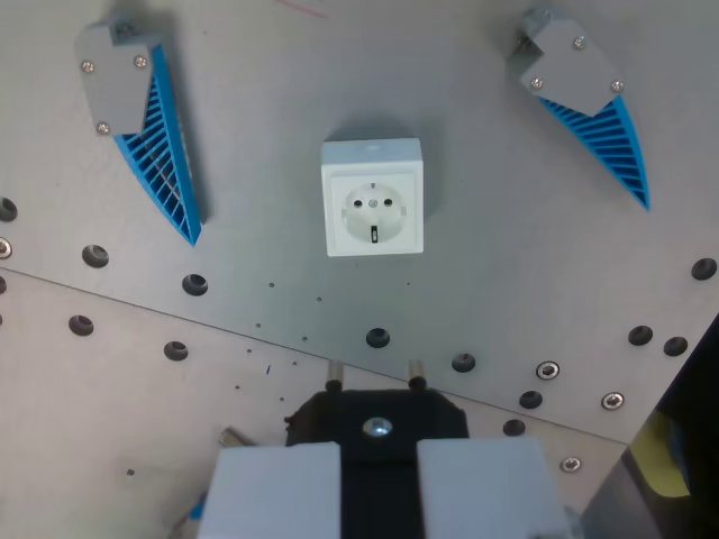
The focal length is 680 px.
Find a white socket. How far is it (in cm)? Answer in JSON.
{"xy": [373, 179], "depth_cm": 40.5}
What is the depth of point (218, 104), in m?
0.43
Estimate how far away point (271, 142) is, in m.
0.44
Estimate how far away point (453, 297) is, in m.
0.50
